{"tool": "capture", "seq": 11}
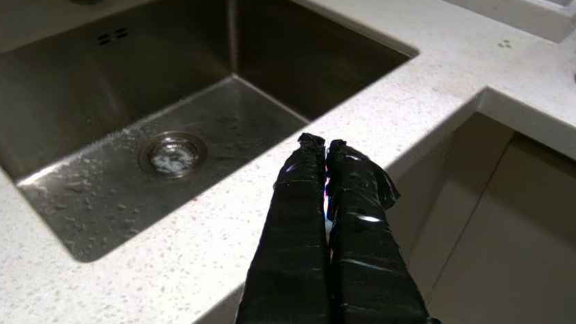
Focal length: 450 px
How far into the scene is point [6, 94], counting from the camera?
About 24.8 inches.
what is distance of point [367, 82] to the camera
About 28.1 inches.
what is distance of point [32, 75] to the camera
About 25.4 inches.
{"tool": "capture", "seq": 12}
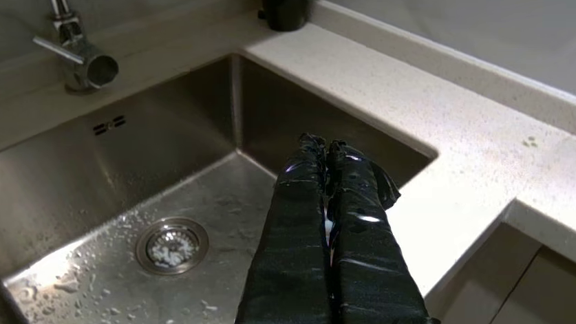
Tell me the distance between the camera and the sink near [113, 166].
About 27.3 inches.
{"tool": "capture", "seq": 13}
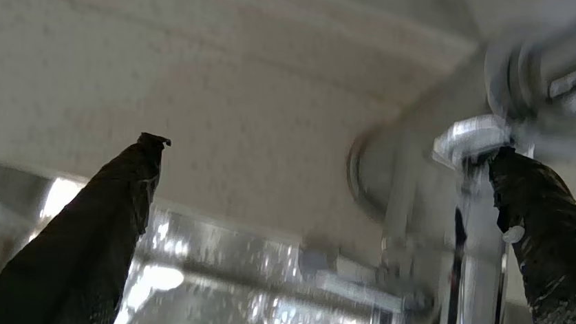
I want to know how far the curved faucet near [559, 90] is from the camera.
About 5.0 inches.
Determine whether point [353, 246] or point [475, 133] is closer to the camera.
Point [475, 133].
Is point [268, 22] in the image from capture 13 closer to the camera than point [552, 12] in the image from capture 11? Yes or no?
Yes.
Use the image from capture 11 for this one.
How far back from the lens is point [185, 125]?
About 32.2 inches.
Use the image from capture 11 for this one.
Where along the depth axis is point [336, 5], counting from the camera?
About 28.4 inches.
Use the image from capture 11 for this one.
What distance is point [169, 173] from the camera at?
About 28.9 inches.
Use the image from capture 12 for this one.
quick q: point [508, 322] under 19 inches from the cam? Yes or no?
No.
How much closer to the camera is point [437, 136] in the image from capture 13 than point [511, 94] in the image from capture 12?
19.2 inches.
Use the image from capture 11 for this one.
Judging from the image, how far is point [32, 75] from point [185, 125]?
About 10.1 inches.
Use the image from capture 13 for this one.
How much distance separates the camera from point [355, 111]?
About 9.2 inches.
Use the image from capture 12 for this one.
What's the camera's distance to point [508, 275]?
About 22.6 inches.
